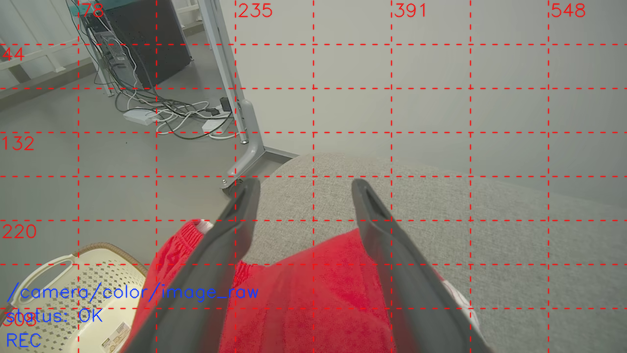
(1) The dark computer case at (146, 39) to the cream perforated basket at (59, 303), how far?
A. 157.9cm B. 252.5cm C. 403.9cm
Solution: A. 157.9cm
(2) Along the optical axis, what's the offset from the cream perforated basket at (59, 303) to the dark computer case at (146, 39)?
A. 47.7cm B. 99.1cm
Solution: B. 99.1cm
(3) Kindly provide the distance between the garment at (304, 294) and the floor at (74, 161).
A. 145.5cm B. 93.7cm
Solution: A. 145.5cm
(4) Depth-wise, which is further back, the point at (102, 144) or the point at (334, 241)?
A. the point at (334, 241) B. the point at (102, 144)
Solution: B. the point at (102, 144)
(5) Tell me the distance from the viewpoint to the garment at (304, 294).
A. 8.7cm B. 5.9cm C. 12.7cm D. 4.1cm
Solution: C. 12.7cm
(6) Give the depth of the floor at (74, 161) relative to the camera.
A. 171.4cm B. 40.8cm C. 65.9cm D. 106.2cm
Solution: D. 106.2cm
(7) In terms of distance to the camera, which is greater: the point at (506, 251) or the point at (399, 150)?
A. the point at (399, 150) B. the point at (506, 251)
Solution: A. the point at (399, 150)
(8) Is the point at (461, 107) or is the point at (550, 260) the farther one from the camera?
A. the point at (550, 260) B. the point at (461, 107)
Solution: B. the point at (461, 107)
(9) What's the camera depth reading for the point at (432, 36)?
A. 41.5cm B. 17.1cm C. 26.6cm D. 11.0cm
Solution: A. 41.5cm
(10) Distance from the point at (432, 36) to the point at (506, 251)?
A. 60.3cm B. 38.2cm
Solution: B. 38.2cm
